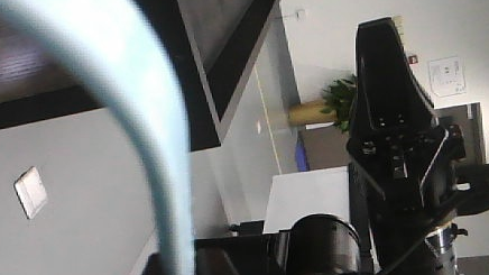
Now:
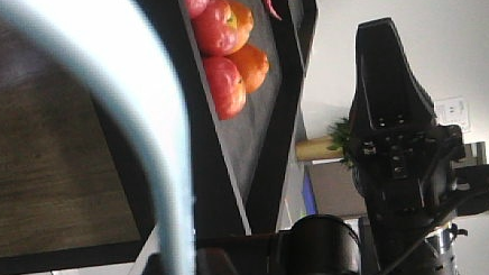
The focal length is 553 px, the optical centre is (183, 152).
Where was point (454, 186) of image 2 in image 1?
moved
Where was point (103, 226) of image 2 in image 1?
[39, 71]
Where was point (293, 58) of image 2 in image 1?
out of view
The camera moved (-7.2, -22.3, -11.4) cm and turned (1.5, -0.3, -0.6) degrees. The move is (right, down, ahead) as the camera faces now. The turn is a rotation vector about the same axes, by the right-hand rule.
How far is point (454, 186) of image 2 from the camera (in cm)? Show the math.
Same point in image 1: it moved, so can't triangulate
Estimated depth ≈ 37.8 cm
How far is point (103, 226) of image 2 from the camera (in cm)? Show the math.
Same point in image 1: (39, 71)
Lens distortion: small
Without the rotation = (39, 71) rotated by (-1.5, 0.3, 0.6) degrees = (43, 84)
Shift in y = 84 − 226 = -142 px
Pixels from centre = 84 − 152 = -68 px
Depth = (focal length × move down − pixels from centre × move ahead) ÷ shift = (553 × (-22.3) − (-68) × (-11.4)) ÷ (-142) = (-12331.9 − 775.2) ÷ (-142) = -13107.1 ÷ (-142) = 92.3 cm
